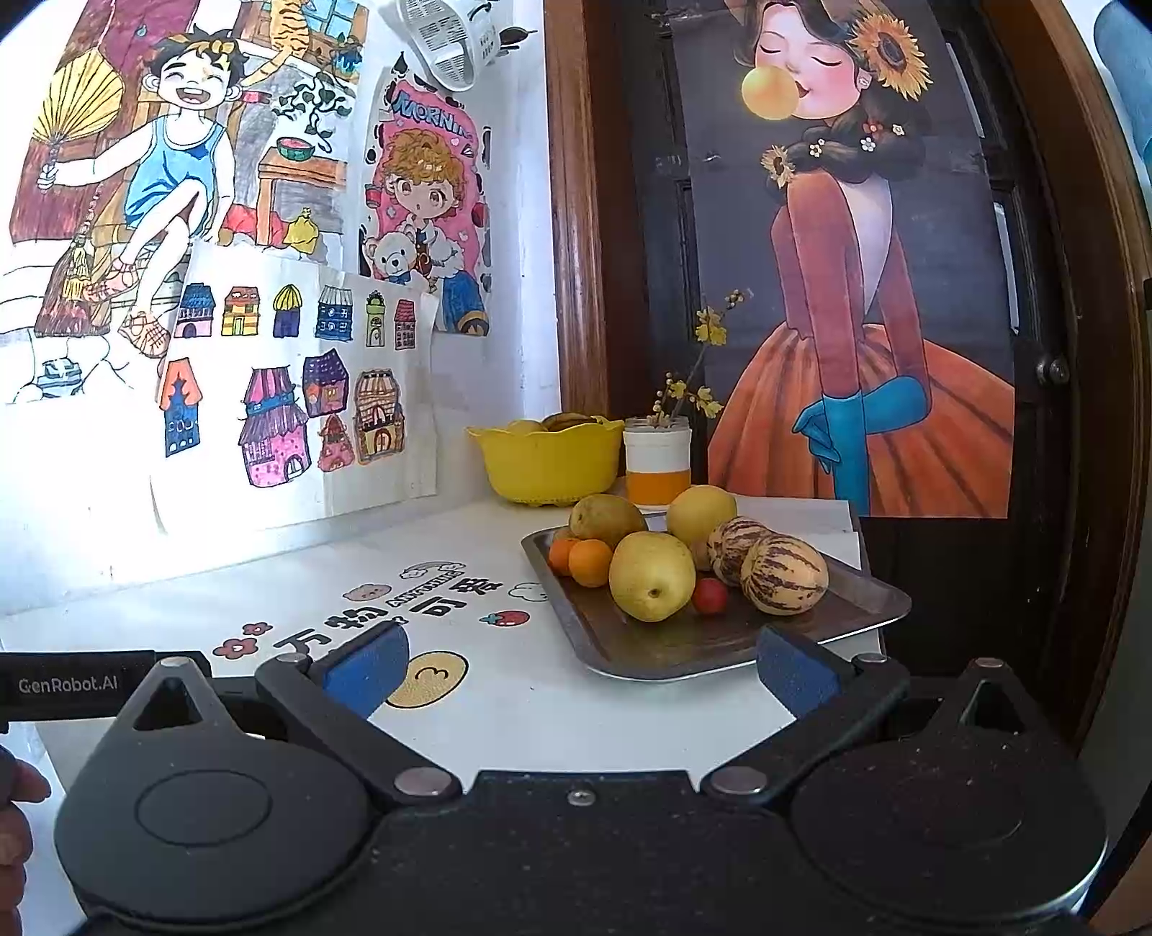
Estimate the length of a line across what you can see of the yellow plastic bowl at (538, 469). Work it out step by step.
Actual span ≈ 16.5 cm
Edge pixels: (486, 469), (618, 458)
Span in pixels = √((618 - 486)² + (469 - 458)²) = 132 px
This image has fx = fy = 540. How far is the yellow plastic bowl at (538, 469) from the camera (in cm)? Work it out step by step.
Distance from the camera = focal length × actual span / span in pixels = 540 × 16.5 / 132 = 67.5 cm
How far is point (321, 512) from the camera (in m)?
0.48
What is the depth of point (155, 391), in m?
0.32
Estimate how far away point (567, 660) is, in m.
0.27
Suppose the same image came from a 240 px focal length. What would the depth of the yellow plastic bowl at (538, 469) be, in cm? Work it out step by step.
Distance from the camera = focal length × actual span / span in pixels = 240 × 16.5 / 132 = 30.0 cm
